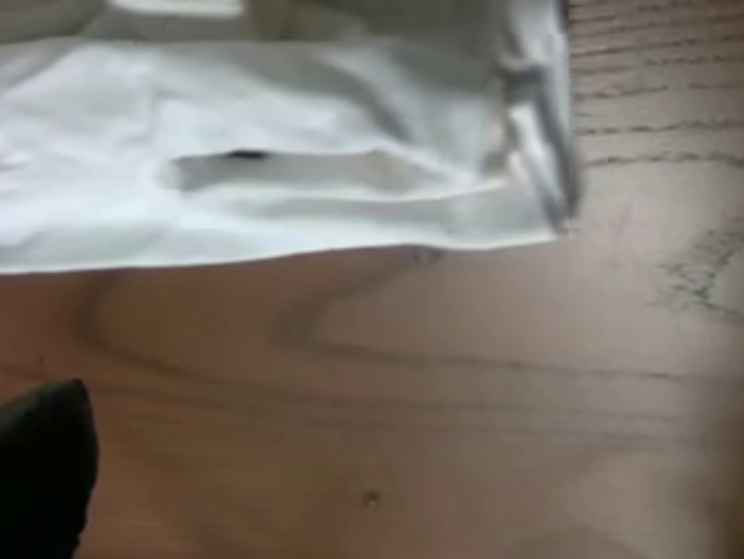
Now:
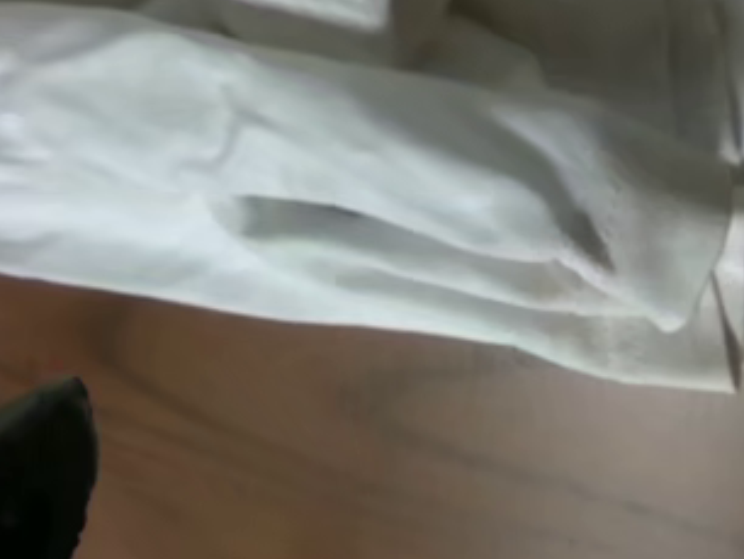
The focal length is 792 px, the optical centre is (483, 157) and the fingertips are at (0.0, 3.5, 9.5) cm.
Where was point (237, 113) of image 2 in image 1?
[155, 93]
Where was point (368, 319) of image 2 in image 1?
[298, 245]
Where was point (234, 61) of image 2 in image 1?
[145, 56]
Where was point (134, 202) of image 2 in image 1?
[101, 185]
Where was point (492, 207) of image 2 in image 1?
[333, 120]
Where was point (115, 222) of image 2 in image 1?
[88, 205]
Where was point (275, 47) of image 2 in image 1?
[176, 41]
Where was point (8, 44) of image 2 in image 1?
out of view
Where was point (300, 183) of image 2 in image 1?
[210, 136]
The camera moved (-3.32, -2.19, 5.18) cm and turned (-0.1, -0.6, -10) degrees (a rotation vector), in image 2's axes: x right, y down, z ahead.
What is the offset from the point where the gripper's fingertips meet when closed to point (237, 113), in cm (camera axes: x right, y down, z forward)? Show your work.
Same point in image 1: (155, 93)
Lens distortion: small
Corrected for the turn = (155, 93) rotated by (0.1, 0.6, 10) degrees = (181, 37)
Parallax in y = 37 - 113 = -76 px
Pixels from centre = 37 - 157 = -120 px
Depth = (focal length · move down - pixels from centre · move ahead) / parallax = (792 · (-2.19) - (-120) · 5.18) / (-76) = (-1734.48 - (-621.6)) / (-76) = -1112.88 / (-76) = 14.6 cm
Right of the camera = (x - centre x) · depth / focal length = (237 - 483) · 14.6 / 792 = -4.5 cm
Down from the camera = (y - centre y) · depth / focal length = (113 - 157) · 14.6 / 792 = -0.8 cm
Offset = (right, down, depth) - fingertips = (-4.5, -0.8, 14.6) - (0.0, 3.5, 9.5) = (-4.5, -4.3, 5.1) cm
If I closed now, would that point be between the fingertips? no
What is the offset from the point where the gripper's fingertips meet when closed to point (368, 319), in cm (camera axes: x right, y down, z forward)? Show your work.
Same point in image 1: (298, 245)
Lens distortion: small
Corrected for the turn = (298, 245) rotated by (0.1, 0.6, 10) degrees = (294, 211)
Parallax in y = 211 - 319 = -108 px
Pixels from centre = 211 - 157 = 54 px
Depth = (focal length · move down - pixels from centre · move ahead) / parallax = (792 · (-2.19) - 54 · 5.18) / (-108) = (-1734.48 - 279.72) / (-108) = -2014.2 / (-108) = 18.7 cm
Right of the camera = (x - centre x) · depth / focal length = (368 - 483) · 18.7 / 792 = -2.7 cm
Down from the camera = (y - centre y) · depth / focal length = (319 - 157) · 18.7 / 792 = 3.8 cm
Offset = (right, down, depth) - fingertips = (-2.7, 3.8, 18.7) - (0.0, 3.5, 9.5) = (-2.7, 0.3, 9.2) cm
If I closed now, would that point be between the fingertips? no
